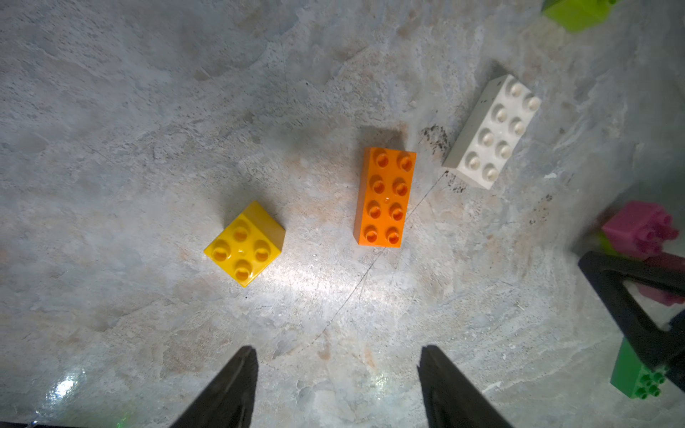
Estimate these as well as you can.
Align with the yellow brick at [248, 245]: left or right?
Left.
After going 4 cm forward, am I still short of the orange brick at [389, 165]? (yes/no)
Yes.
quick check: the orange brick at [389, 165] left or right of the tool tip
Right.
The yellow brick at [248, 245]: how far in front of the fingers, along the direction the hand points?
Roughly 56 mm.
